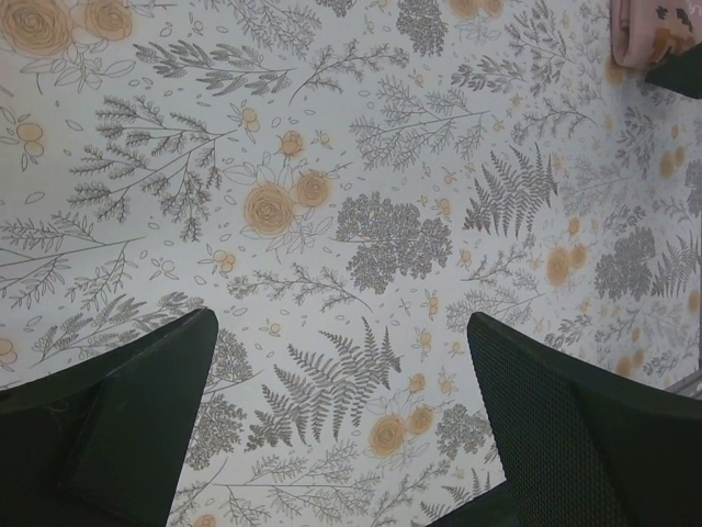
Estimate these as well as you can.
Could you check if the point at (26, 91) is closer to the camera than 20 centimetres? Yes or no? no
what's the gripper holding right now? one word nothing
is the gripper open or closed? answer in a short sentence the gripper is open.
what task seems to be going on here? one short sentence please it's not clear yet, but the gripper is hovering over a flower-patterned surface with a pinkish fabric-like item near the corner.
